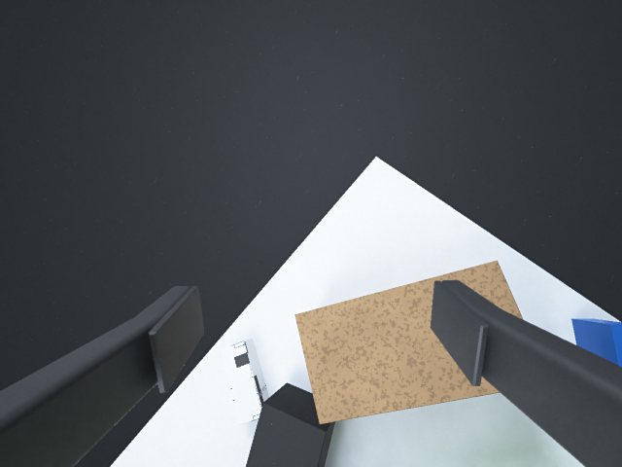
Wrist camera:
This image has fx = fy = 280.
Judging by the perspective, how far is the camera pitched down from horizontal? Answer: 70 deg
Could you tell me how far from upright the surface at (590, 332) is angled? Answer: 0 deg
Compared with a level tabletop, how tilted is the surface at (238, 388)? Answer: 0 deg
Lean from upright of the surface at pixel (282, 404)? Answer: 0 deg
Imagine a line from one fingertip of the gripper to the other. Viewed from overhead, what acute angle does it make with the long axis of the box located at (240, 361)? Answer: 70 deg
